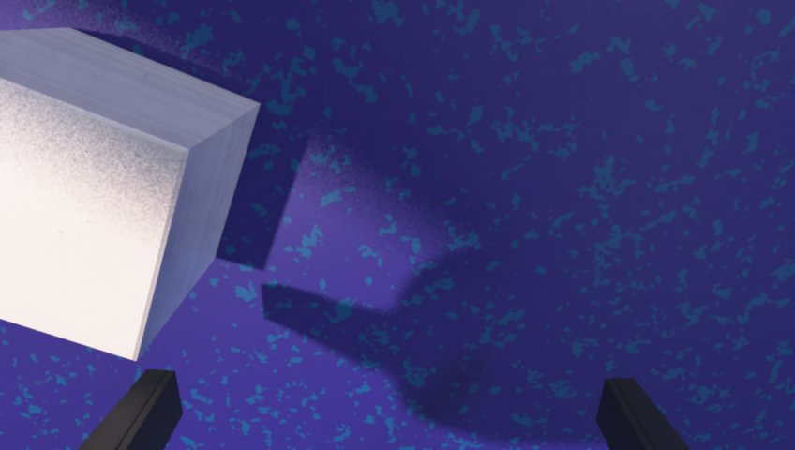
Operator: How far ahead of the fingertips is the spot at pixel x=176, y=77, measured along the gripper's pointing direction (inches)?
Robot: Ignoring sideways offset, the spot at pixel x=176, y=77 is ahead of the fingertips along the approach axis by 1.3 in.
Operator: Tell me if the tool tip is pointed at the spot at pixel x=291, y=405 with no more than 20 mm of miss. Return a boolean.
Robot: False
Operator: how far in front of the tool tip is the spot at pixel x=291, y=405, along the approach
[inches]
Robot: Along where the gripper points, the separation between its tips and the spot at pixel x=291, y=405 is 1.6 in.
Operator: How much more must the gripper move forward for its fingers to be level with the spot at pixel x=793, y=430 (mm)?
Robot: To be level with the spot at pixel x=793, y=430, the gripper must still advance 39 mm.
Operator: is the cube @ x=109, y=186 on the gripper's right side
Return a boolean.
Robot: False
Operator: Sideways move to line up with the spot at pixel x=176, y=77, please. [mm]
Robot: For the fingers to line up with the spot at pixel x=176, y=77, the hand should shift 46 mm to the left.
